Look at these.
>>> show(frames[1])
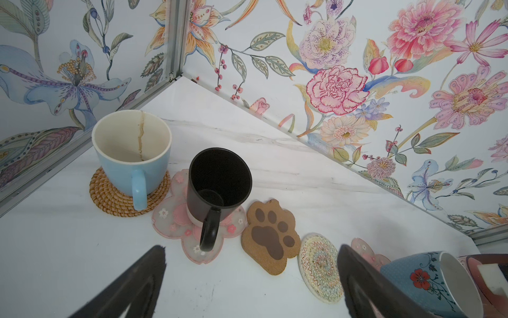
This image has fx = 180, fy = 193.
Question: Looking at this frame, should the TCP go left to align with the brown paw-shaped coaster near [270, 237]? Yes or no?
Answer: No

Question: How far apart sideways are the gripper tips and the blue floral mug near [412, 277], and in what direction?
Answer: Right: 0.252 m

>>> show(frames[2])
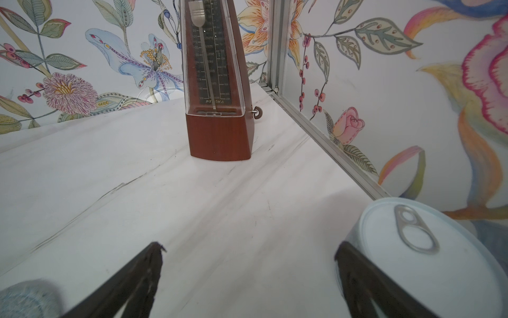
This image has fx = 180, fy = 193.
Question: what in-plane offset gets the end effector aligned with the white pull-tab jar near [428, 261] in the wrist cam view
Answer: Right: 0.113 m and down: 0.018 m

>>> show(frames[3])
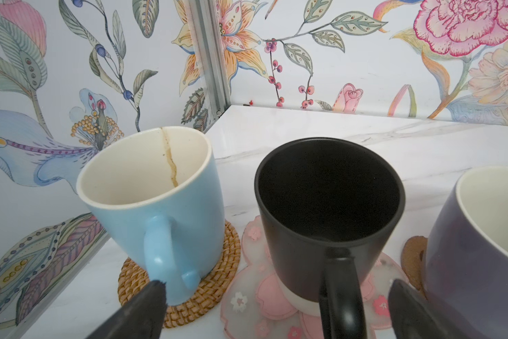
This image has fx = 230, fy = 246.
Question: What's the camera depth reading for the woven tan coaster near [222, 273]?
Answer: Approximately 0.203 m

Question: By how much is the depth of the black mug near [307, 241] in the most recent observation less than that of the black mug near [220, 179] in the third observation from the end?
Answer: 0.203 m

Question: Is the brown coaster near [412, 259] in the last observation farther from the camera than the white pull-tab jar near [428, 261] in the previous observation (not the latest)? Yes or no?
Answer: Yes

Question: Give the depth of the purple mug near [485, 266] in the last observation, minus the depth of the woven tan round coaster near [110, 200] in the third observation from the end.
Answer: -0.138 m

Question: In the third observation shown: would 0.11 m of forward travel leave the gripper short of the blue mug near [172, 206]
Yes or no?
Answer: No

